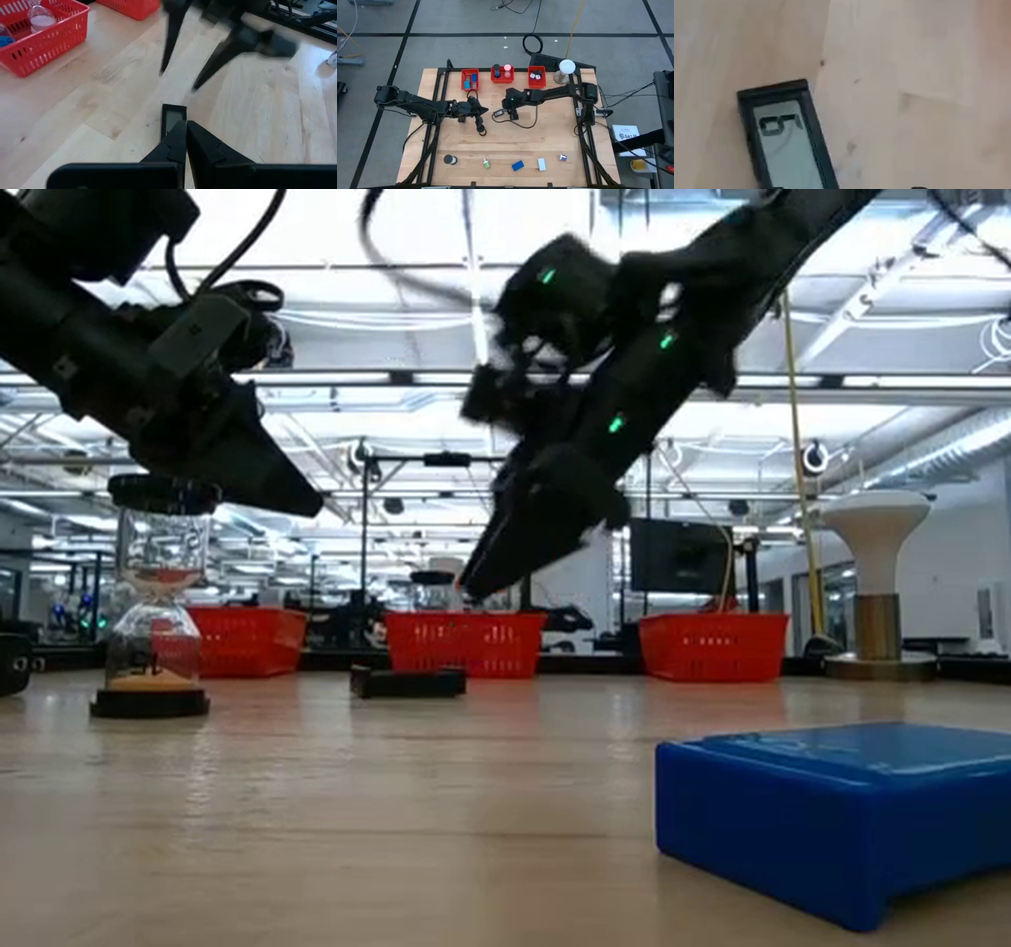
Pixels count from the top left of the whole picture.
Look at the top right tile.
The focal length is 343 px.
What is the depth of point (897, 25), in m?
0.201
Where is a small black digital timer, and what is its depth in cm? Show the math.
Pixel: (789, 148)
Edge pixels: (751, 159), (823, 137)
Size in pixels = √((823 − 751)² + (159 − 137)²) = 75 px
True size ≈ 3.5 cm
Distance = focal length × true size ÷ size in pixels = 343 × 3.5 ÷ 75 = 16.0 cm
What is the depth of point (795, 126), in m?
0.162
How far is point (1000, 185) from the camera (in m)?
0.181
